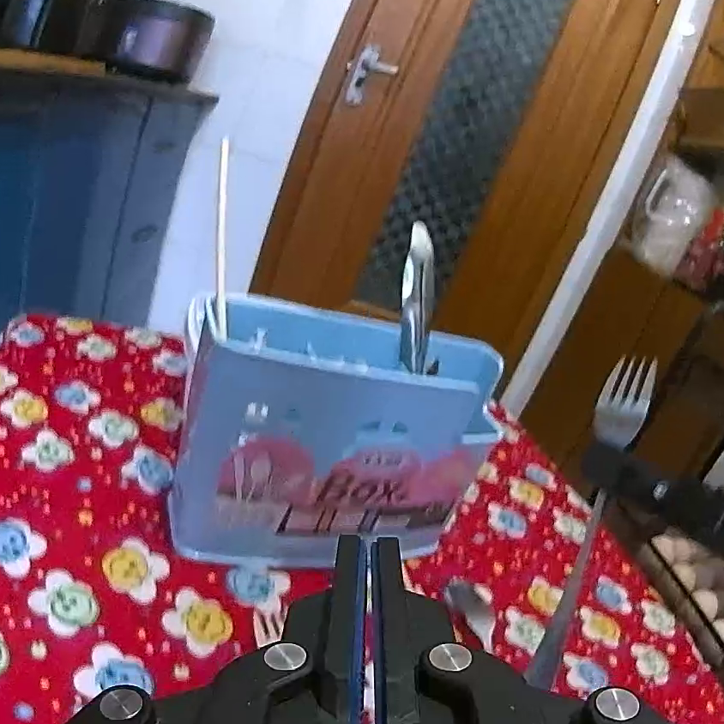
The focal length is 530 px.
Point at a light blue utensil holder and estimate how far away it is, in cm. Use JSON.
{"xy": [309, 435], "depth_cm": 26.6}
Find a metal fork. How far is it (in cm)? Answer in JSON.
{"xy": [624, 404], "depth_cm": 21.9}
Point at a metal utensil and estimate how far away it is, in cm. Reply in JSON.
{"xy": [467, 602], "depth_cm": 34.3}
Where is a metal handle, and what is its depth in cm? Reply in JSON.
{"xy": [371, 63], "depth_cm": 119.3}
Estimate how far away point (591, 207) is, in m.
1.414
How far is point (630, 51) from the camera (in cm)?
116.1
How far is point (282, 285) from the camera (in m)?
1.515
